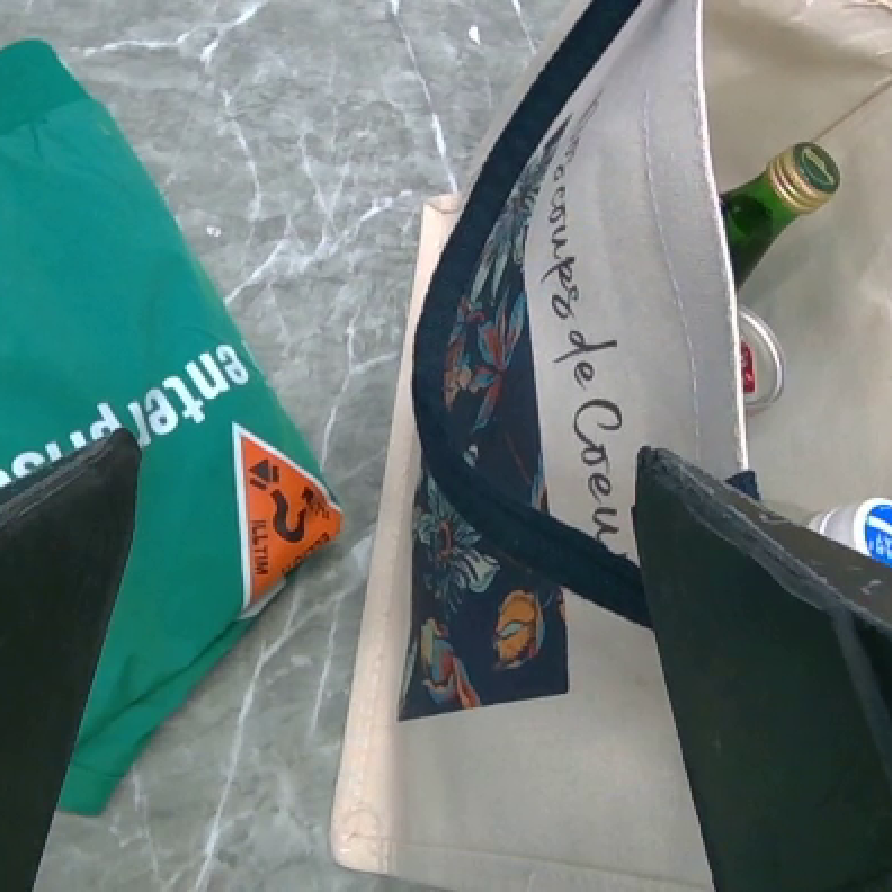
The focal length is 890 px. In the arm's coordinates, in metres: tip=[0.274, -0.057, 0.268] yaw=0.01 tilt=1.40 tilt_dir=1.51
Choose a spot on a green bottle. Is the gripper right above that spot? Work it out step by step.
Green bottle: pixel (780, 194)
Going straight down, the gripper lands at: (167, 665)
Gap right in the picture ≈ 0.200 m
Gap up in the picture ≈ 0.183 m
Picture right, in the arm's axes = (cos(yaw), sin(yaw)) = (cos(0.01), sin(0.01)) = (1.000, 0.010)
Picture up, in the arm's axes = (-sin(yaw), cos(yaw)) = (-0.010, 1.000)
Move = gap right · picture right + gap up · picture up = 0.200 · (1.000, 0.010) + 0.183 · (-0.010, 1.000) = (0.198, 0.185) m
Goal = tip + move = (0.274, -0.057) + (0.198, 0.185) = (0.472, 0.128) m
Length of the move = √(0.198² + 0.185²) = 0.271 m
Lined up (within 0.02 m)? 0.271 ≥ 0.02, so no
